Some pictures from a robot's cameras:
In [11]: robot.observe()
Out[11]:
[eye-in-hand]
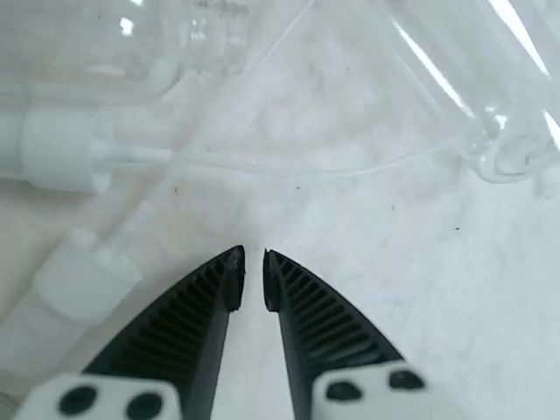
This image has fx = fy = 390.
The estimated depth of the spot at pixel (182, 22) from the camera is 13.1 centimetres.
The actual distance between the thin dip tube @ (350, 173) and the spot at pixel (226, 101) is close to 5.3 centimetres.
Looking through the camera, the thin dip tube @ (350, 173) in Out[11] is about 14.9 centimetres away.
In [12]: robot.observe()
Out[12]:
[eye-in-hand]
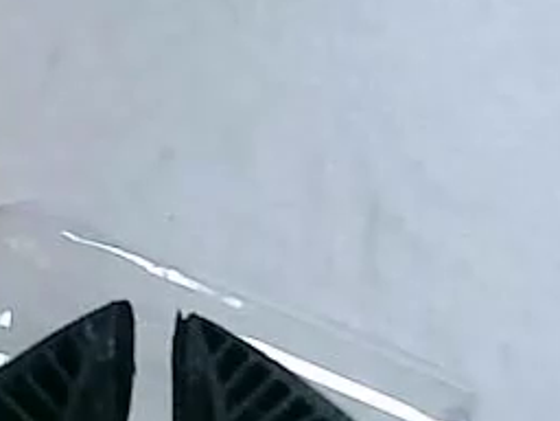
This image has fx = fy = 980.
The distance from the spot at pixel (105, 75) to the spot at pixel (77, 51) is 0.9 centimetres.
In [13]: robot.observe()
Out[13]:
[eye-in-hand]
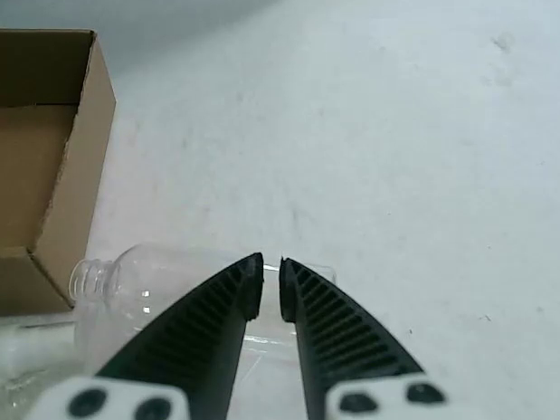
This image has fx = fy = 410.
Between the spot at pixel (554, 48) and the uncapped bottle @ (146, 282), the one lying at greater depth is the spot at pixel (554, 48).
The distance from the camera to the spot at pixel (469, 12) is 44.8 centimetres.
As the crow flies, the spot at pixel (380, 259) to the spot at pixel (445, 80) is 21.4 centimetres.
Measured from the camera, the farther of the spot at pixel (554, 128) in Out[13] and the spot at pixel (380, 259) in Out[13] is the spot at pixel (554, 128) in Out[13].
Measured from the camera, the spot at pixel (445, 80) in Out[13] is 36.9 centimetres away.
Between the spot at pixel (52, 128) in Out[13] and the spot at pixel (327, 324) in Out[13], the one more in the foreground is the spot at pixel (327, 324) in Out[13].
